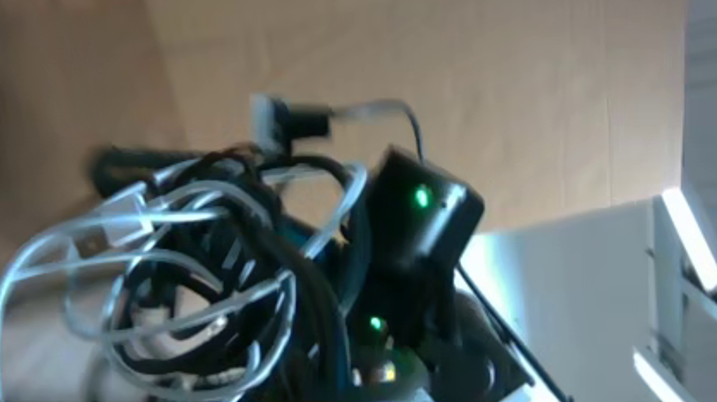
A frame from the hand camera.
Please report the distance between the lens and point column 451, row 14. I'd say 0.825 meters.
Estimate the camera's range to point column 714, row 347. 3.289 meters or so.
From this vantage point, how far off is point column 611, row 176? 0.924 meters.
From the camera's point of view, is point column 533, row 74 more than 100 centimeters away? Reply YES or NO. NO
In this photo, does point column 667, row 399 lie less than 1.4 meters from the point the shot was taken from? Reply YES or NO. NO
